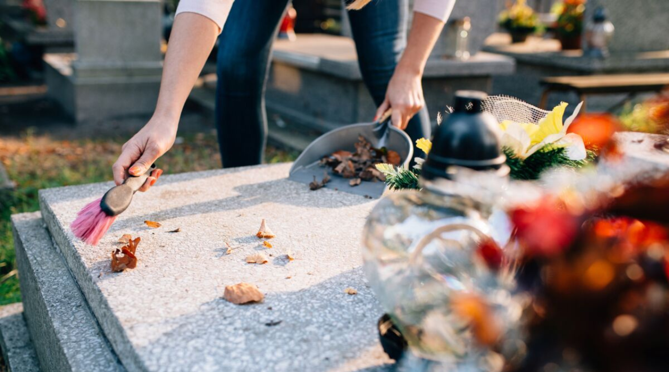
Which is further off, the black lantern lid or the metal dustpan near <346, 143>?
the metal dustpan
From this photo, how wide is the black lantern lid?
0.11 m
